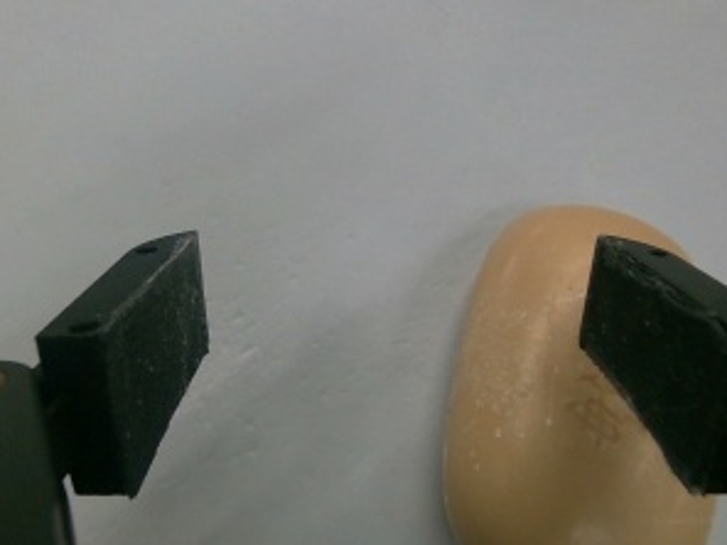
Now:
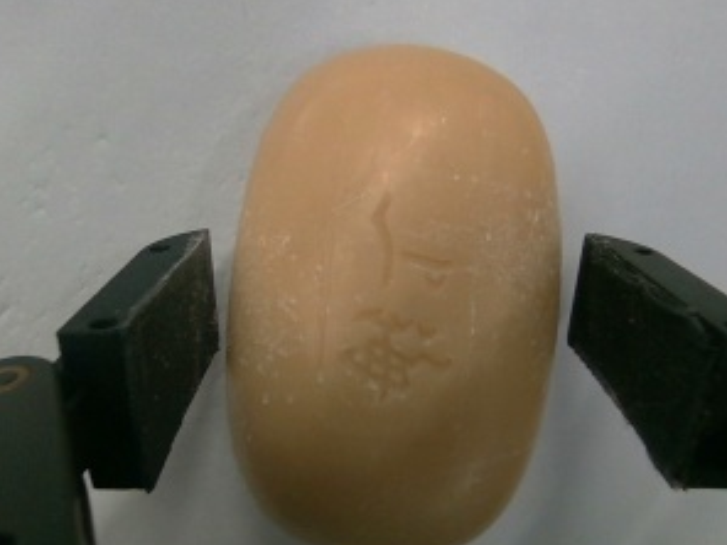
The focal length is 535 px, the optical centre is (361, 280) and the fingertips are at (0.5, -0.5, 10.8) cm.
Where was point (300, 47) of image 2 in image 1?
[502, 201]
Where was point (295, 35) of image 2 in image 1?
[499, 193]
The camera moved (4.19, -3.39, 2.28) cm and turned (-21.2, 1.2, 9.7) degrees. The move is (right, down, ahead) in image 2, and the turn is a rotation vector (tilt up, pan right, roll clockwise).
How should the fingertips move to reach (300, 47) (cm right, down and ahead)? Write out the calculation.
Same point in image 1: (502, 201)
Lens distortion: small
Without the rotation = (502, 201) rotated by (21.2, -1.2, -9.7) degrees = (474, -49)
Parallax in x = 474 - 300 = 174 px
Pixels from centre = 474 - 361 = 113 px
Depth = (focal length * move right - pixels from centre * move ahead) / parallax = (535 * 4.19 - 113 * 2.28) / 174 = (2241.65 - 257.64) / 174 = 1984.01 / 174 = 11.4 cm
Right of the camera = (x - centre x) * depth / focal length = (300 - 361) * 11.4 / 535 = -1.3 cm
Down from the camera = (y - centre y) * depth / focal length = (47 - 280) * 11.4 / 535 = -5.0 cm
From the fingertips = (right, down, depth) - fingertips = (-1.3, -5.0, 11.4) - (0.5, -0.5, 10.8) = (-1.8, -4.5, 0.6) cm
Would closing now pinch that exact spot? no
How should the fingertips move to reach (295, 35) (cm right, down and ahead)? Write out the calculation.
Same point in image 1: (499, 193)
Lens distortion: small
Without the rotation = (499, 193) rotated by (21.2, -1.2, -9.7) degrees = (470, -58)
Parallax in x = 470 - 295 = 175 px
Pixels from centre = 470 - 361 = 109 px
Depth = (focal length * move right - pixels from centre * move ahead) / parallax = (535 * 4.19 - 109 * 2.28) / 175 = (2241.65 - 248.52) / 175 = 1993.13 / 175 = 11.4 cm
Right of the camera = (x - centre x) * depth / focal length = (295 - 361) * 11.4 / 535 = -1.4 cm
Down from the camera = (y - centre y) * depth / focal length = (35 - 280) * 11.4 / 535 = -5.2 cm
From the fingertips = (right, down, depth) - fingertips = (-1.4, -5.2, 11.4) - (0.5, -0.5, 10.8) = (-1.9, -4.7, 0.6) cm
Would closing now pinch that exact spot? no
